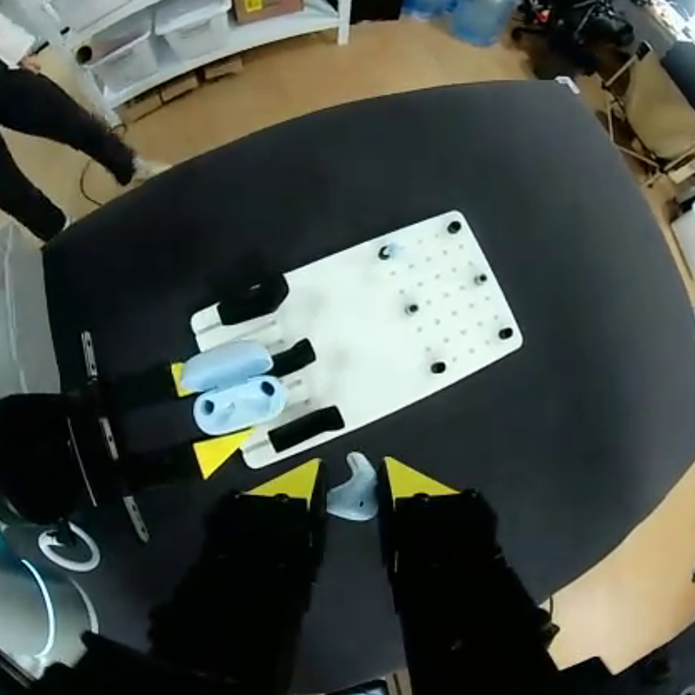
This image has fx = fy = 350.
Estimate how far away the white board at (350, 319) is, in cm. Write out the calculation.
Real size ≈ 15.7 cm
Endpoints: (324, 259), (390, 412)
Size in the image = sqrt((390 - 324)^2 + (412 - 259)^2) = 167 px
Depth = focal length * real size / size in the image = 350 * 15.7 / 167 = 32.9 cm
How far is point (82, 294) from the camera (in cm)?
30.9
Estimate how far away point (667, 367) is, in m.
0.36
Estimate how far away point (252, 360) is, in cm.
16.2
